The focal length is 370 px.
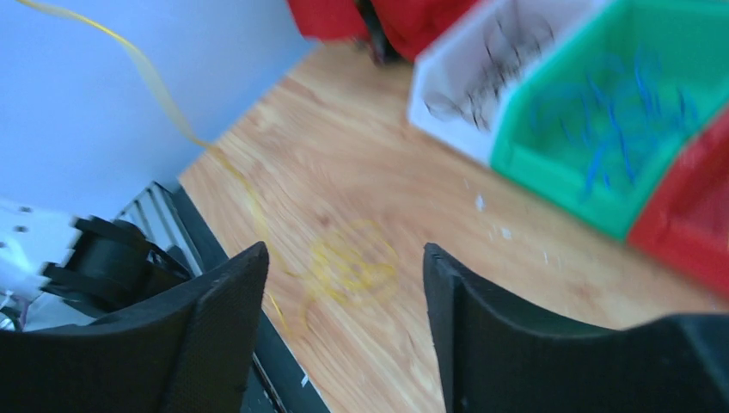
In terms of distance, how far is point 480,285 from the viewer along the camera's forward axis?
3.87 inches

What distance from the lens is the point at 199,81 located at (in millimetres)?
642

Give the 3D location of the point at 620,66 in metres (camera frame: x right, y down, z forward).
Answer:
(0.240, -0.127, 0.339)

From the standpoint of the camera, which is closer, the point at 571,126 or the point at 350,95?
the point at 571,126

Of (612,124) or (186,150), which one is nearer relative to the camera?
(612,124)

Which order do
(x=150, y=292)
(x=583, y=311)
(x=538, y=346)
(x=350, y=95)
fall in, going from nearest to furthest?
(x=538, y=346) → (x=583, y=311) → (x=150, y=292) → (x=350, y=95)

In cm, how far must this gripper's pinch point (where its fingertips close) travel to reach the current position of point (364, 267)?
22.5

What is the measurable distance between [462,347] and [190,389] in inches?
2.52

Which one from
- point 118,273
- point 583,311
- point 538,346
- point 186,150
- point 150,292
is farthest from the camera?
point 186,150

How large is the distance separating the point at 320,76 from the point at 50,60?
0.39 meters

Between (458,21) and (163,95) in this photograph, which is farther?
(163,95)

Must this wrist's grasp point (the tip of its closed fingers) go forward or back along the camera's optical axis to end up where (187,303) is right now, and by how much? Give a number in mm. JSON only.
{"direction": "back", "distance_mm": 65}

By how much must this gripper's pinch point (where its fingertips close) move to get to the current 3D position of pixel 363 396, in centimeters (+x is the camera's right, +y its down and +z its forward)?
(0.8, 13.7, 15.1)

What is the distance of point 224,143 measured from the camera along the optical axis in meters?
0.64

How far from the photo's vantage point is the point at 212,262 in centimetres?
50.6

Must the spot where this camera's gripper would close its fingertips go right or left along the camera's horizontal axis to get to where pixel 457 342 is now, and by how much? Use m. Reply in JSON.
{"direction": "right", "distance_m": 0.031}

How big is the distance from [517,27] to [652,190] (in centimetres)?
25.3

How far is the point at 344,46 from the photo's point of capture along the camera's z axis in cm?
64.5

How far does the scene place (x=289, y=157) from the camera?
1.743ft

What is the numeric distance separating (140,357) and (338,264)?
326mm

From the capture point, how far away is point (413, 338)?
0.31 metres

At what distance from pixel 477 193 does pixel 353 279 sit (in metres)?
0.15

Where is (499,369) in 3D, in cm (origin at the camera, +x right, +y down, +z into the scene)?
(2.6, 3.1, 6.9)

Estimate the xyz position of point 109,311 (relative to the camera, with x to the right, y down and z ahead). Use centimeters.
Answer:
(-24.5, 10.4, 35.6)

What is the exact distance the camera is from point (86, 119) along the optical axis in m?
0.57

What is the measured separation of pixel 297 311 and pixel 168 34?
0.50 metres

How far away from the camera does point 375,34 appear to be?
505 millimetres
